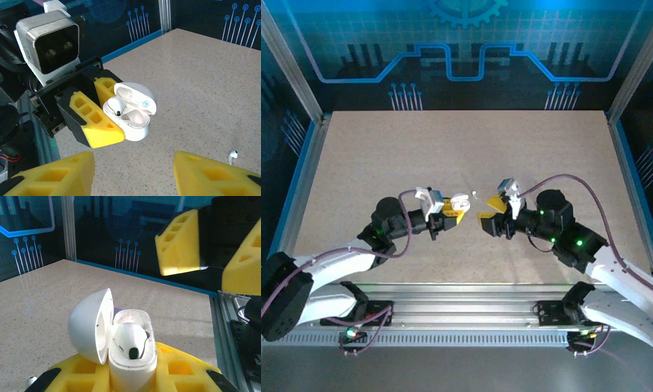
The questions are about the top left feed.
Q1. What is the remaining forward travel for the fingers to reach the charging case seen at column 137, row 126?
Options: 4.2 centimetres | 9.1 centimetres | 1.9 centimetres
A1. 4.2 centimetres

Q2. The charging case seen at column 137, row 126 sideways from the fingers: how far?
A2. Right: 0.4 centimetres

